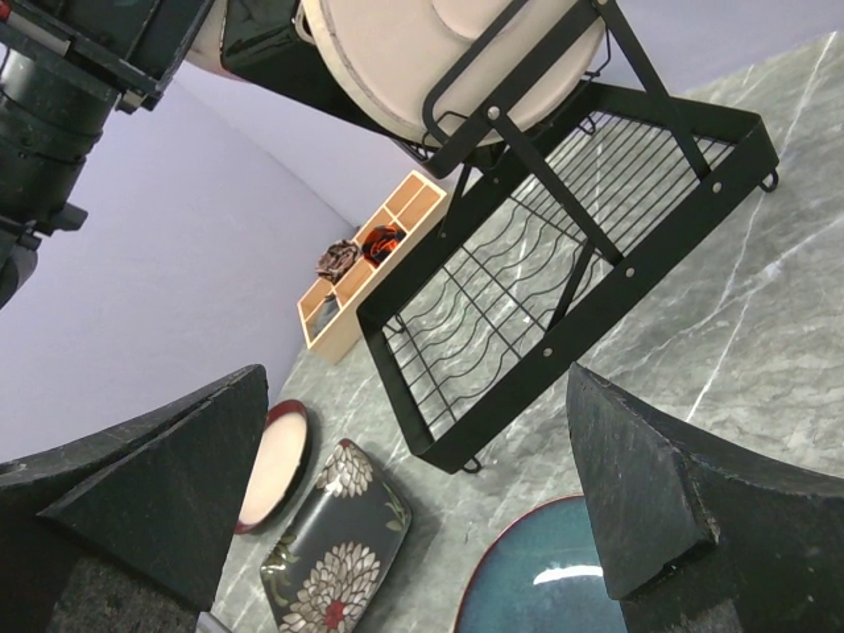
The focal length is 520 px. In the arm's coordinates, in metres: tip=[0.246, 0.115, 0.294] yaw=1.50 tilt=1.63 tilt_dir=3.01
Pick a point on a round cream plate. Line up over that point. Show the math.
Round cream plate: at (385, 49)
Spot straight below the gripper: (763, 602)
Gap right in the image ≈ -0.010 m
Gap up in the image ≈ 0.234 m
Image right, in the arm's axes = (cos(yaw), sin(yaw)) = (cos(1.50), sin(1.50)) = (0.071, 0.997)
Image up, in the arm's axes = (-sin(yaw), cos(yaw)) = (-0.997, 0.071)
Move = gap right · image right + gap up · image up = -0.010 · (0.071, 0.997) + 0.234 · (-0.997, 0.071) = (-0.234, 0.007) m
New position = tip + move = (0.246, 0.115) + (-0.234, 0.007) = (0.012, 0.122) m
Length of the move = √((-0.234)² + 0.007²) = 0.234 m
Lined up before the move (within 0.02 m)? 0.234 ≥ 0.02, so no
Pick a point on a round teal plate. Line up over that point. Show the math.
Round teal plate: at (537, 583)
Spot straight below the gripper: (763, 602)
Gap right in the image ≈ -0.140 m
Gap up in the image ≈ 0.034 m
Image right, in the arm's axes = (cos(yaw), sin(yaw)) = (cos(1.50), sin(1.50)) = (0.071, 0.997)
Image up, in the arm's axes = (-sin(yaw), cos(yaw)) = (-0.997, 0.071)
Move = gap right · image right + gap up · image up = -0.140 · (0.071, 0.997) + 0.034 · (-0.997, 0.071) = (-0.044, -0.137) m
New position = tip + move = (0.246, 0.115) + (-0.044, -0.137) = (0.202, -0.022) m
Length of the move = √((-0.044)² + (-0.137)²) = 0.144 m
Lined up before the move (within 0.02 m)? 0.144 ≥ 0.02, so no
